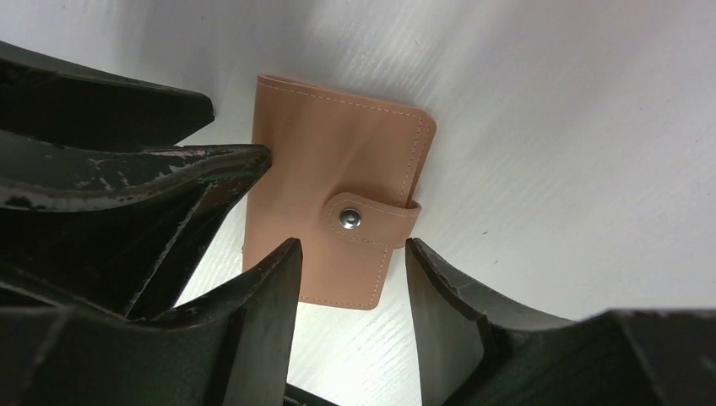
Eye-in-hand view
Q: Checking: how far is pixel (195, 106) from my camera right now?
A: Depth: 6.0in.
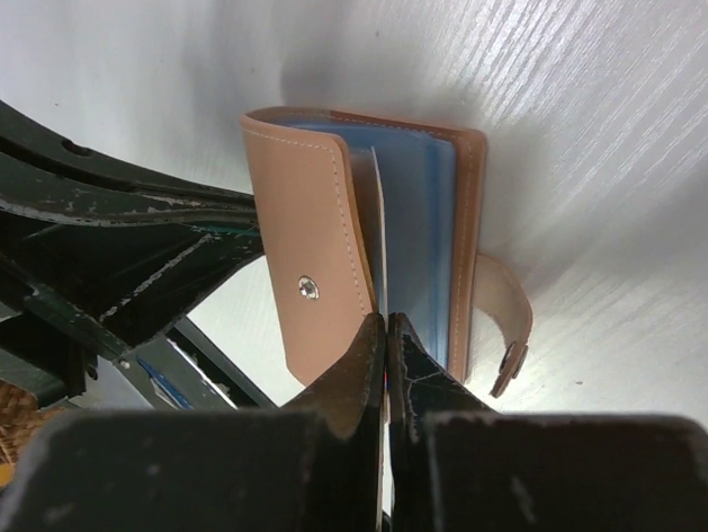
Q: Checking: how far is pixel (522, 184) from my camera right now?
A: Depth: 5.5in.
